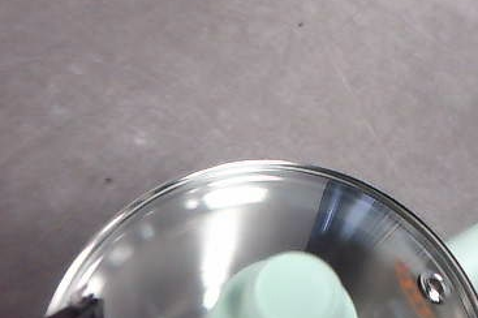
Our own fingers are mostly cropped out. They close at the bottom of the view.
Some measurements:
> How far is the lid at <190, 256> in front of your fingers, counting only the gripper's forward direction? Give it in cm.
9.1
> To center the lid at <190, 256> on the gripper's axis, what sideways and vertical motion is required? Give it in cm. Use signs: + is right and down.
[-5.0, 3.8]
